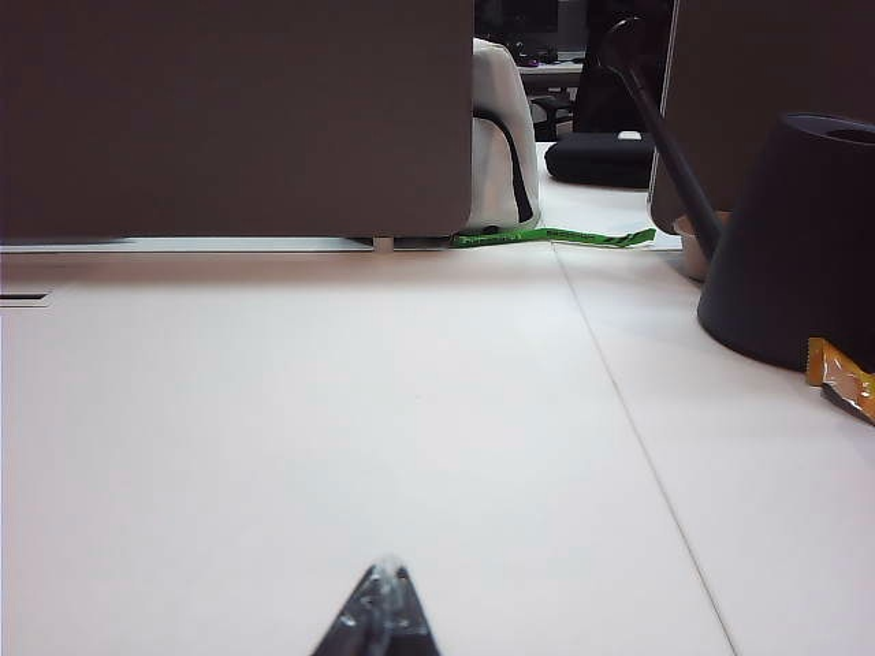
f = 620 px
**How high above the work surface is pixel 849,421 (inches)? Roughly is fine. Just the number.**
0

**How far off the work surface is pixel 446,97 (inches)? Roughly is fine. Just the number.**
7

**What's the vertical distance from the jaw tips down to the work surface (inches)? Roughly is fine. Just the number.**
7

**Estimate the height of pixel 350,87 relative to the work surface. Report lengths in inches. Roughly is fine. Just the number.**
7

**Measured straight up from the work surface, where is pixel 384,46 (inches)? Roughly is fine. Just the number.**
9

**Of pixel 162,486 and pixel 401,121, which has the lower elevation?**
pixel 162,486

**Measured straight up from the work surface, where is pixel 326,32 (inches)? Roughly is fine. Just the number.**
9

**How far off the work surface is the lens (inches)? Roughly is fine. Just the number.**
10

